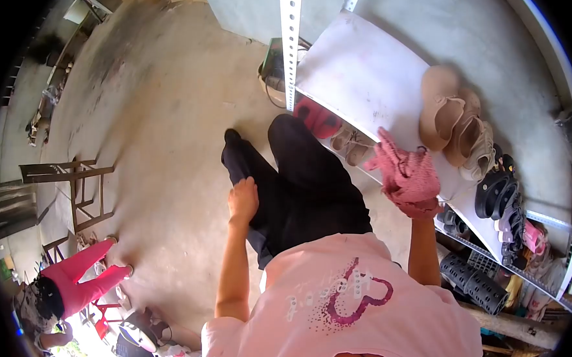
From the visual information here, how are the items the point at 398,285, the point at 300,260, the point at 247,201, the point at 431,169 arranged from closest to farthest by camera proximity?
the point at 398,285 < the point at 431,169 < the point at 300,260 < the point at 247,201

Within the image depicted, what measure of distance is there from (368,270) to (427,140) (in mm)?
332

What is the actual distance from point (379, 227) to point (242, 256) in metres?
1.022

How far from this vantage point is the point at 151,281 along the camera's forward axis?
120.0 centimetres

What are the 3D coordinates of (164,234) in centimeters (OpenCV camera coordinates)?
(-86.4, 37.7, 117.8)

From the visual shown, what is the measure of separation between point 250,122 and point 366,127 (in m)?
0.798

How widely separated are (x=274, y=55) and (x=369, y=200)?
96.1 centimetres

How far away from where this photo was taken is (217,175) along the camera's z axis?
114.9 centimetres

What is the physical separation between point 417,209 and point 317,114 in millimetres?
623

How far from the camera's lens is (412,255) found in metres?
0.345

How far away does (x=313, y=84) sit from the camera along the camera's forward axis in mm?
409

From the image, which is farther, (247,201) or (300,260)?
(247,201)

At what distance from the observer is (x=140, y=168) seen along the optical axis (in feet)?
3.721

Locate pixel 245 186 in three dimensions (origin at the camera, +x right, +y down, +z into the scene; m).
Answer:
(-0.106, 0.021, 0.519)

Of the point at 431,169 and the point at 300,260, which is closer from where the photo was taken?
the point at 431,169

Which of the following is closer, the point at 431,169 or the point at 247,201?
the point at 431,169

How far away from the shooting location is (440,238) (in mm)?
1029

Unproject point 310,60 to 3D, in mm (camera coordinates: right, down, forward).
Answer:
(53, -273, 400)

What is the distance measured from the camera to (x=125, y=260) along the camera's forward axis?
1.200m

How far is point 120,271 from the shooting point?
3.902 feet

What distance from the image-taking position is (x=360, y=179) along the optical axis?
3.587ft

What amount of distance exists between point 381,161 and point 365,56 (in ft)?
0.875

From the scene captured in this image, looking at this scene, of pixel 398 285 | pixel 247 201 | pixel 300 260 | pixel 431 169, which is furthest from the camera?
pixel 247 201
